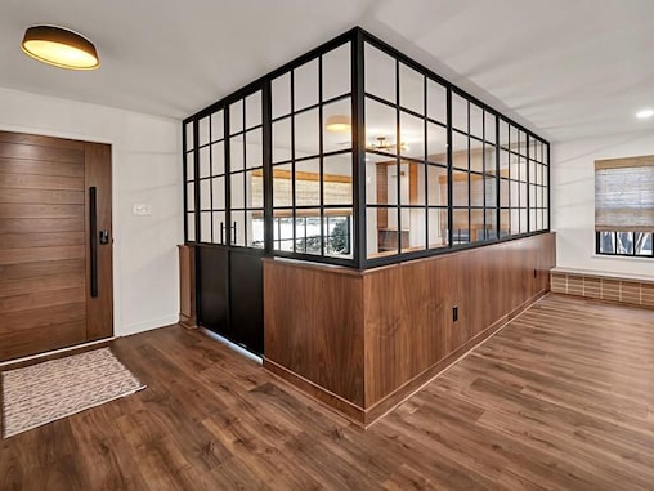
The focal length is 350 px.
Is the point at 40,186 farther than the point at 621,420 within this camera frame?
Yes

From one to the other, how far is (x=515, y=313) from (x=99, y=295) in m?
4.58

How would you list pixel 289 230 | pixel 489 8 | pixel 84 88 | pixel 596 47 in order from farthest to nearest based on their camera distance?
1. pixel 289 230
2. pixel 84 88
3. pixel 596 47
4. pixel 489 8

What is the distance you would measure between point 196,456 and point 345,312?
3.63 ft

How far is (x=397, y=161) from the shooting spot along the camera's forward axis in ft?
7.97

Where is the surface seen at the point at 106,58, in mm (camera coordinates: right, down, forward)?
(-1556, -1331, 2682)

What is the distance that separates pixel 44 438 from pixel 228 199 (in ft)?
7.19

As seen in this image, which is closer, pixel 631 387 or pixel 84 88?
pixel 631 387

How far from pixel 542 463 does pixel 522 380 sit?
0.94 meters

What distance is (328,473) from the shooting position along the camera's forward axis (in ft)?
5.78

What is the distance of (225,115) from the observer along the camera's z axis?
3.54 metres

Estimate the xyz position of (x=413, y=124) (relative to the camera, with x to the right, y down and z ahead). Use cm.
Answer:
(113, -155, 447)

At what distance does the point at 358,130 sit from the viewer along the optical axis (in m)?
2.16

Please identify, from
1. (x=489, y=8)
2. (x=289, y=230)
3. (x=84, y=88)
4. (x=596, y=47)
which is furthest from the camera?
(x=289, y=230)

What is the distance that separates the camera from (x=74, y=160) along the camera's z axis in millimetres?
3686

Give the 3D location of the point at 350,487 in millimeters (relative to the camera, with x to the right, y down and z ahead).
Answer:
(118, 1132, 1656)

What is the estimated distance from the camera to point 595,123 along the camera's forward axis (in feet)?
13.4

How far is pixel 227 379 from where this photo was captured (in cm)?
285

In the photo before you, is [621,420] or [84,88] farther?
[84,88]

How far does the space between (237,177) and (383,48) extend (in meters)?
2.46

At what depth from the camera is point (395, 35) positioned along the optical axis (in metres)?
2.18

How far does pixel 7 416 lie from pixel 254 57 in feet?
9.45

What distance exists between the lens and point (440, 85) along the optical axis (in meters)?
2.88
